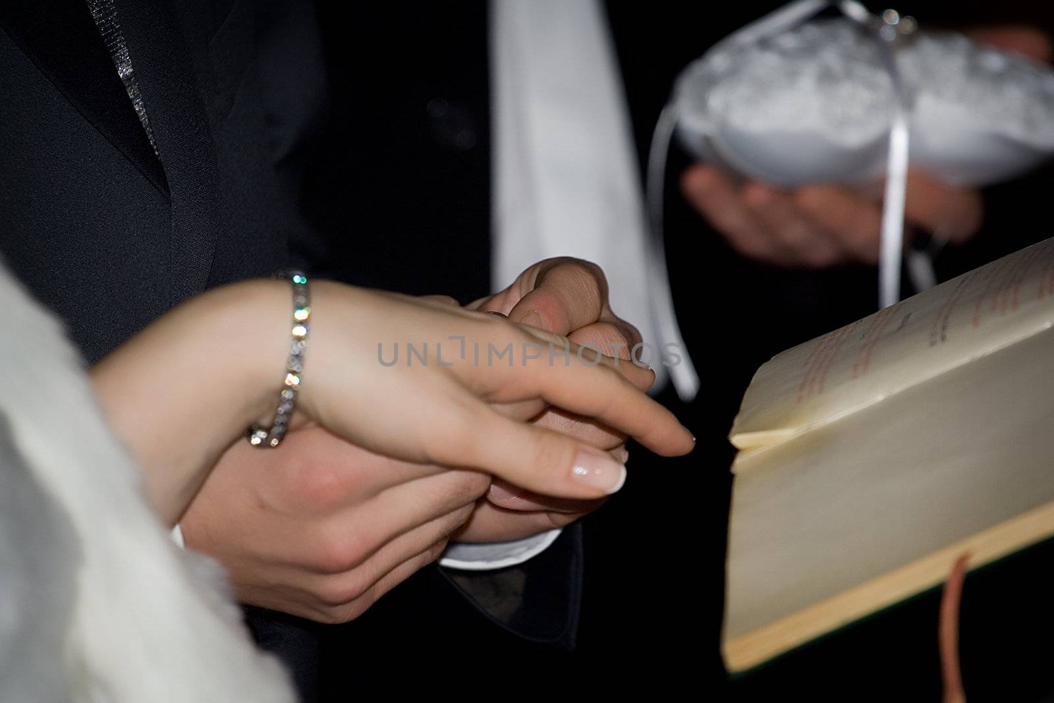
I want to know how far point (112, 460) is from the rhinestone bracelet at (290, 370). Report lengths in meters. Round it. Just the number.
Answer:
0.07
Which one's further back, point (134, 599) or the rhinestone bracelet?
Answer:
rhinestone bracelet
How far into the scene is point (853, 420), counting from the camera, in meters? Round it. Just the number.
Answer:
0.45
